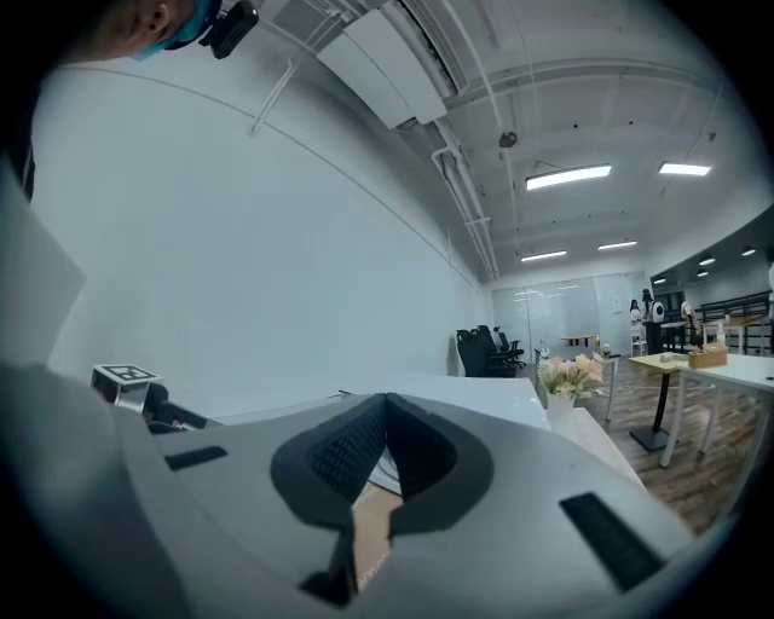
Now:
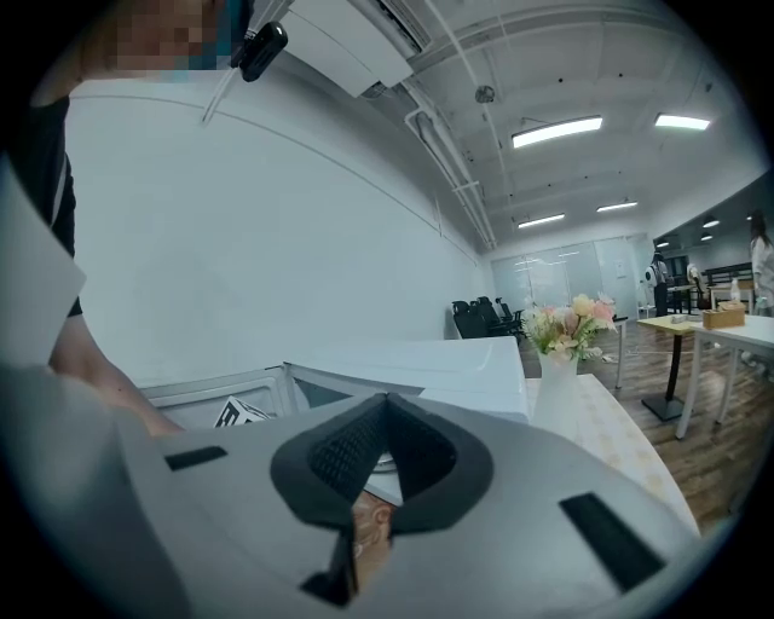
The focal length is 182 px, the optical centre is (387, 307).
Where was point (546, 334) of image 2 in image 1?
[554, 380]
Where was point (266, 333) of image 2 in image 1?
[300, 353]
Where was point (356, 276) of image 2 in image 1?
[378, 303]
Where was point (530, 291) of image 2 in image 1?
[527, 322]
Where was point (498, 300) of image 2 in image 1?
[497, 329]
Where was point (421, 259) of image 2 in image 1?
[432, 288]
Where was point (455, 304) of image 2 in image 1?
[459, 332]
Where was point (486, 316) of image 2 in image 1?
[485, 344]
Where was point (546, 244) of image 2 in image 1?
[546, 278]
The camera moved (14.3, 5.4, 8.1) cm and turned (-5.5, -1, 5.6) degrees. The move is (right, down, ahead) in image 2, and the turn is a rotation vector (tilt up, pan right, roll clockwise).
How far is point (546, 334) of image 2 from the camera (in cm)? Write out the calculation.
Match in image 1: (554, 380)
Lens distortion: too large to triangulate
Depth by eye ≈ 24.0 cm
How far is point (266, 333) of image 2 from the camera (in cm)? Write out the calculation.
Match in image 1: (300, 353)
Lens distortion: too large to triangulate
Depth by eye ≈ 63.2 cm
